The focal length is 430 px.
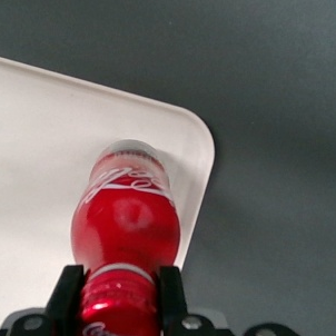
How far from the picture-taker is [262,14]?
32.4cm

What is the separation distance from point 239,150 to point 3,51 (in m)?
0.197

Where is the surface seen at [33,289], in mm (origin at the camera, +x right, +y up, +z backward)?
(-107, -97, -341)

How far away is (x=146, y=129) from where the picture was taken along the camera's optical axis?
12.96 inches

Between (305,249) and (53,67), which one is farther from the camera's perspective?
(305,249)

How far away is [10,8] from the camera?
12.36 inches

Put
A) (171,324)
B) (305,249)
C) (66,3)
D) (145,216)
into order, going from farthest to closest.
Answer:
1. (305,249)
2. (66,3)
3. (145,216)
4. (171,324)

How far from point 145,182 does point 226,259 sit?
0.169m

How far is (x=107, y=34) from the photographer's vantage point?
1.051ft

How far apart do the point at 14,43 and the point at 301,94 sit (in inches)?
8.80

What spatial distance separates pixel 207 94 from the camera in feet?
1.082

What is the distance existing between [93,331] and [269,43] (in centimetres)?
26.7

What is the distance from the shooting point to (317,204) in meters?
0.345

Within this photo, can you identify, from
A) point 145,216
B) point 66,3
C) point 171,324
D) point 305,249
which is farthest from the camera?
point 305,249

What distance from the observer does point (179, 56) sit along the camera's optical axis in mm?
325

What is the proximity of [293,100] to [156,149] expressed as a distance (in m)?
0.112

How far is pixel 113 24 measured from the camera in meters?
0.319

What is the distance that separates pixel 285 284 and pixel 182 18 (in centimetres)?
22.4

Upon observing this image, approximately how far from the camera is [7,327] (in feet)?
0.358

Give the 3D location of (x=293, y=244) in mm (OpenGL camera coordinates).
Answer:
(98, -60, -348)

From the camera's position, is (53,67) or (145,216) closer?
(145,216)

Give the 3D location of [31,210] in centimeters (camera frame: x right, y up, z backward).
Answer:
(-10.7, -3.3, -33.3)
